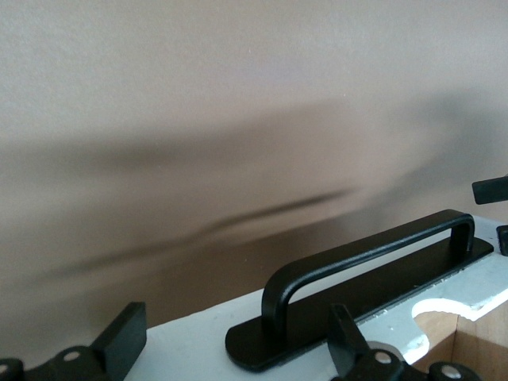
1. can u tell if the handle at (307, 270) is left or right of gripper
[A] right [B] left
[A]
